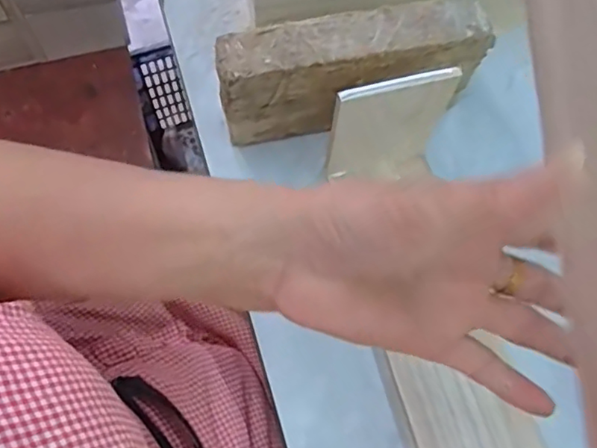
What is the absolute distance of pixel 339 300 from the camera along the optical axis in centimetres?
24.4

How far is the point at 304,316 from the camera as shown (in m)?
0.251

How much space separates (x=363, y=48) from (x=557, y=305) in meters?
0.232

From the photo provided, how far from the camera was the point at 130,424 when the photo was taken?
0.255 m

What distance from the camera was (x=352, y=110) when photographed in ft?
1.296

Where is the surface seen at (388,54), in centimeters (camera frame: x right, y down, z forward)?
(6.7, -12.6, 42.4)

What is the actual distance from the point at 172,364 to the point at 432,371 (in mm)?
194

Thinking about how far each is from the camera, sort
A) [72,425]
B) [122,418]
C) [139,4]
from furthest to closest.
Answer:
1. [139,4]
2. [122,418]
3. [72,425]

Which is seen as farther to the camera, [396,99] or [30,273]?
[396,99]

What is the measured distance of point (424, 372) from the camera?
0.422 m

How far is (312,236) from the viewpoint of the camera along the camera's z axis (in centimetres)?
23.6

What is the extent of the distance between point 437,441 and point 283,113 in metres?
0.271

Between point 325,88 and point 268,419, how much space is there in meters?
0.268

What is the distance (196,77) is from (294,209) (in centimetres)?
34.1

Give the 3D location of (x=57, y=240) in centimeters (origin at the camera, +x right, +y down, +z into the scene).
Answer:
(-11.1, 0.7, 26.6)

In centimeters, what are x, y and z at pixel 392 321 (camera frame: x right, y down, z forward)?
(4.2, 4.3, 25.5)

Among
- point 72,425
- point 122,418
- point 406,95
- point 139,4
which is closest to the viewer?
point 72,425

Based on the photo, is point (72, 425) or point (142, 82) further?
point (142, 82)

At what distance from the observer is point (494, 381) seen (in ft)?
0.870

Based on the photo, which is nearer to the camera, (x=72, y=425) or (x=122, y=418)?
(x=72, y=425)

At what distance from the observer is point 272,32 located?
42.0 cm

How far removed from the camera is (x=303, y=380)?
42.5 cm

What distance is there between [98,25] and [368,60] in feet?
1.657
